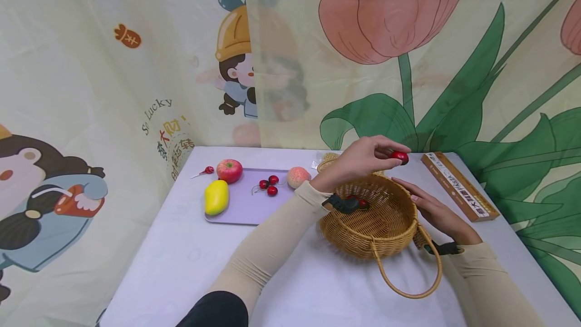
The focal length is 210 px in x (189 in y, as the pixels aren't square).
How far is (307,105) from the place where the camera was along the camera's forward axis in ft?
2.183

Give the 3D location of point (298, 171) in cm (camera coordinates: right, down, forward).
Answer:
(1.9, 2.4, 63.7)

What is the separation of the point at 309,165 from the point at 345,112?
8.79 inches

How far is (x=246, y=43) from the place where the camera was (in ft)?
1.788

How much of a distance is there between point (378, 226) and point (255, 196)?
365 millimetres

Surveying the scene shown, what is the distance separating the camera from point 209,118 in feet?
2.402

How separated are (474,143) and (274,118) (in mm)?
694

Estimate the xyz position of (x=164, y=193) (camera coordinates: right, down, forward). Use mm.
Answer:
(-395, 103, 664)

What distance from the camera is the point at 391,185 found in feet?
1.826

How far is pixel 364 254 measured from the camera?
17.93 inches

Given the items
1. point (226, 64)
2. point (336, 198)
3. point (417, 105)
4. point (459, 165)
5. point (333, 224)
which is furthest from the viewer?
point (459, 165)

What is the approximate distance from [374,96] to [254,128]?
0.407 meters

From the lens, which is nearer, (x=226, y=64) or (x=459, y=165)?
(x=226, y=64)

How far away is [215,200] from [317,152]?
39.1 centimetres

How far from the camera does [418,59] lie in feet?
1.780

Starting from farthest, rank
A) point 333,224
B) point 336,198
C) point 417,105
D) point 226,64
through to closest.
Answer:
point 417,105 > point 226,64 > point 333,224 > point 336,198

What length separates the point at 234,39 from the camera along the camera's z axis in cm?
53.4

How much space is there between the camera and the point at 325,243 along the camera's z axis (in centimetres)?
55.8

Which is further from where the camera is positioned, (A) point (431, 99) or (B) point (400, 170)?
(B) point (400, 170)

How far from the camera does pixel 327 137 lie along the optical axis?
75.6 centimetres

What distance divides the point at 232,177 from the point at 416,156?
65.1 centimetres

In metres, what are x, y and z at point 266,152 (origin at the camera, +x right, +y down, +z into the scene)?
(-0.095, -0.047, 0.800)

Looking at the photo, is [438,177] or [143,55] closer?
[143,55]
